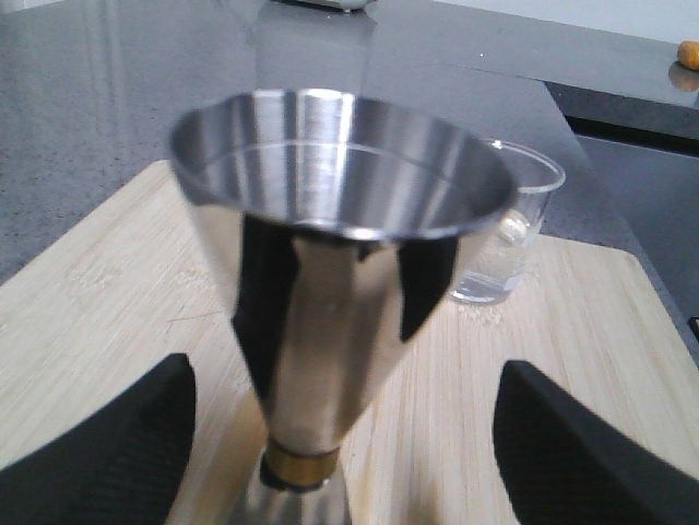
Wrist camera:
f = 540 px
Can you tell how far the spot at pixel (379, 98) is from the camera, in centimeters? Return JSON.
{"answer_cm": 53.5}
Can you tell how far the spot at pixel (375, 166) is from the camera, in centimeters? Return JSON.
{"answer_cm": 8.8}
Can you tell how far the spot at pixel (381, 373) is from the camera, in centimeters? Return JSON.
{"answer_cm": 7.9}
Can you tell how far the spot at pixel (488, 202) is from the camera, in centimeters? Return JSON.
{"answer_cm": 7.5}
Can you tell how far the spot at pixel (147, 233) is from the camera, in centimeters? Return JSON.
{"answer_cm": 24.8}
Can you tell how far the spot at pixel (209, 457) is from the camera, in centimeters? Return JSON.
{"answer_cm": 15.8}
